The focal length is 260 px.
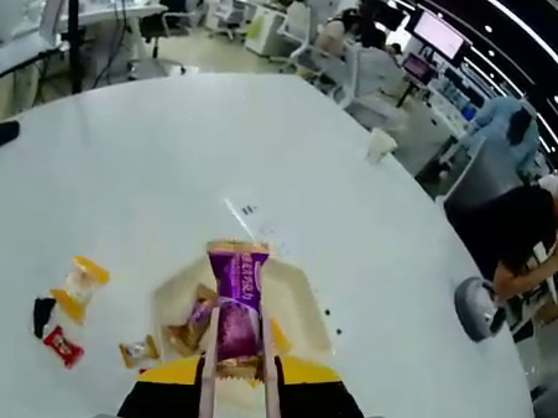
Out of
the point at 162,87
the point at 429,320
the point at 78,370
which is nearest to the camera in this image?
the point at 78,370

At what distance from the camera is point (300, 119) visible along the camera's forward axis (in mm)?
683

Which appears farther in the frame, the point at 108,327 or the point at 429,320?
the point at 429,320

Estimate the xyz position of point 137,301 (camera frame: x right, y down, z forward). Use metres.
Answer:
(-0.163, 0.107, 0.260)

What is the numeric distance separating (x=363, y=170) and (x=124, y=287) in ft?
1.903

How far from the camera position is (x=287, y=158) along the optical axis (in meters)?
0.541

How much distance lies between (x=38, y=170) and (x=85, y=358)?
1.073ft

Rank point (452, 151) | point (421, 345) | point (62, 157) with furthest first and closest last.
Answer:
point (452, 151)
point (421, 345)
point (62, 157)

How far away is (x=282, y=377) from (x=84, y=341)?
26.2cm

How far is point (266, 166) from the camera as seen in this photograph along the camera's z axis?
49.9 centimetres

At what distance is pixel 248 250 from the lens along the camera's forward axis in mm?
142

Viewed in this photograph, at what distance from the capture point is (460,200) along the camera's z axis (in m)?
0.905

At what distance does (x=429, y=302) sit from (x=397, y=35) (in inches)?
200.22

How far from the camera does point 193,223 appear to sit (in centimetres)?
35.9

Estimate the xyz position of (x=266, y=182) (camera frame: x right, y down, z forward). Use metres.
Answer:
(-0.022, -0.048, 0.470)

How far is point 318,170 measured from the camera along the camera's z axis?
55.7 cm

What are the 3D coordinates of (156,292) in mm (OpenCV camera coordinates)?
(-145, 99, 276)

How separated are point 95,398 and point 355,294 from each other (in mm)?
387

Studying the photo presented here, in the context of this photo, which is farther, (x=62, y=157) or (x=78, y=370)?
(x=62, y=157)

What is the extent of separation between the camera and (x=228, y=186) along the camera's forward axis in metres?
0.429

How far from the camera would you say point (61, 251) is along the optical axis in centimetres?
25.0

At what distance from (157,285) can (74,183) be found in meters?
0.221

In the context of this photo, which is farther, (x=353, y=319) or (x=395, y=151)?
(x=395, y=151)
